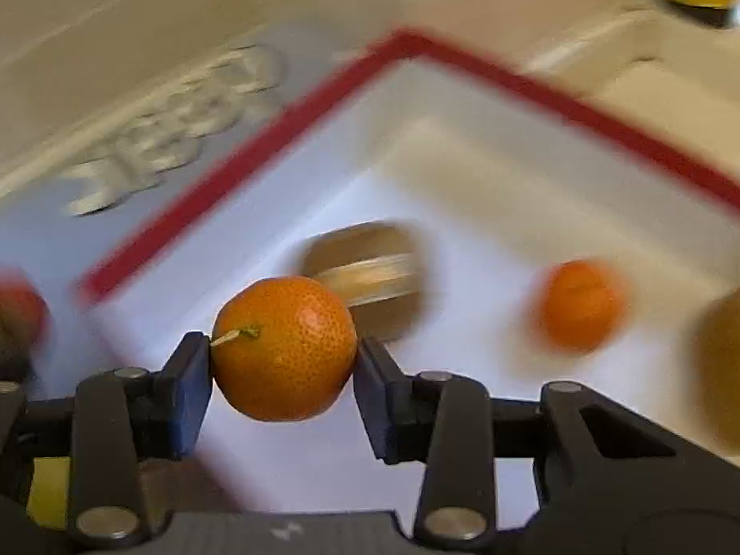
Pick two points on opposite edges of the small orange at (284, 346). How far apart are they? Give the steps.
Actual span ≈ 3.2 cm
Opposite edges: (277, 277), (292, 421)
Span in the image = √((292 - 277)² + (421 - 277)²) = 145 px
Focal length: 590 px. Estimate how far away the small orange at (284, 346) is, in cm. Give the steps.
Distance = focal length × actual span / span in the image = 590 × 3.2 / 145 = 13.0 cm
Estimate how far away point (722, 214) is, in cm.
21.4
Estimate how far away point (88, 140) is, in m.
0.45
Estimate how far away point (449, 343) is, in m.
0.27
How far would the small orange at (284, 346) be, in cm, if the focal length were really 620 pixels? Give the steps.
Distance = focal length × actual span / span in the image = 620 × 3.2 / 145 = 13.7 cm
